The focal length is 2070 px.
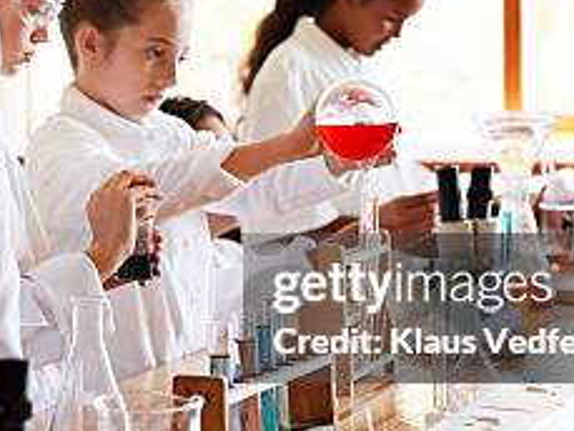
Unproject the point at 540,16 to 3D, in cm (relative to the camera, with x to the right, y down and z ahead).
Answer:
(89, -70, 739)

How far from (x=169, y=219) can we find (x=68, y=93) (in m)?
0.30

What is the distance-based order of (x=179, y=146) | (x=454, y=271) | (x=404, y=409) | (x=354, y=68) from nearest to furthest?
(x=404, y=409) → (x=454, y=271) → (x=179, y=146) → (x=354, y=68)

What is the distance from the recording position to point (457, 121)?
7.53 m

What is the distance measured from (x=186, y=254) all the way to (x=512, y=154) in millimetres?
839

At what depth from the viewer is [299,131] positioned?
11.6 feet

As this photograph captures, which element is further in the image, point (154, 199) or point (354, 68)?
point (354, 68)

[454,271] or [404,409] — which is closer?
[404,409]

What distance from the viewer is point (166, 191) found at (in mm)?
3703

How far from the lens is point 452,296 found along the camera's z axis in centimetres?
328

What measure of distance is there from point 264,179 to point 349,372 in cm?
131

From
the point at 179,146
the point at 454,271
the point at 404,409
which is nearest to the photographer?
the point at 404,409

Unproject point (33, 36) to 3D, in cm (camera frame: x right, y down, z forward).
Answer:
(-41, -29, 331)

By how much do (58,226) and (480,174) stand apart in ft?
2.45

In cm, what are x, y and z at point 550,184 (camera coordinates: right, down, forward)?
(59, -7, 470)

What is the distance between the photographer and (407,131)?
24.7 feet

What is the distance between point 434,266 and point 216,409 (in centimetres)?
114

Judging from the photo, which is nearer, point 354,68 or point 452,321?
point 452,321

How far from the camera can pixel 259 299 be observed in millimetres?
2754

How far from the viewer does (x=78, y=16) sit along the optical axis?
3752mm

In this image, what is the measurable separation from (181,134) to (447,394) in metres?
1.33

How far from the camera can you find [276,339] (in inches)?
101

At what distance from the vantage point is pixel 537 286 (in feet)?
12.5
